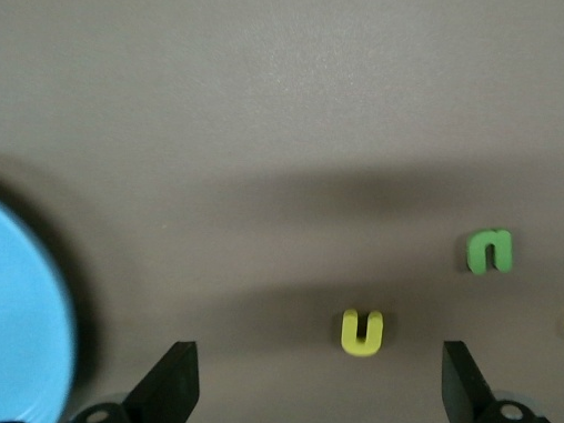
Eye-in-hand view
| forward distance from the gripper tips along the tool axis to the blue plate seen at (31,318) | 0.077 m. |
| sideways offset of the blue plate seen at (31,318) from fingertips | Left by 0.170 m. |
